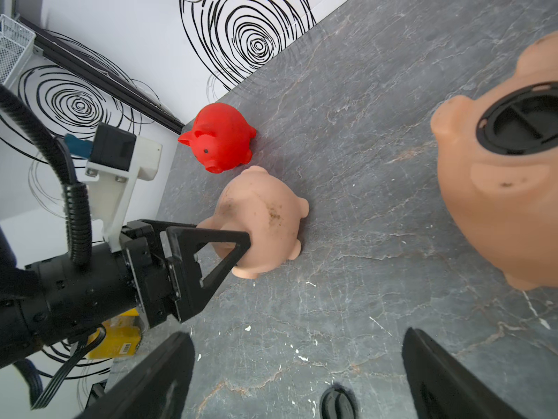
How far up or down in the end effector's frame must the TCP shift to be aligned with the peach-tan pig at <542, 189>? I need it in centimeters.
Up 5.0cm.
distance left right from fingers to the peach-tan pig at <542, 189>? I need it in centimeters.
Right 9.9cm.
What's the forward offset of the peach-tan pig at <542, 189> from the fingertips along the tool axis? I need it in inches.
About 1.2in.
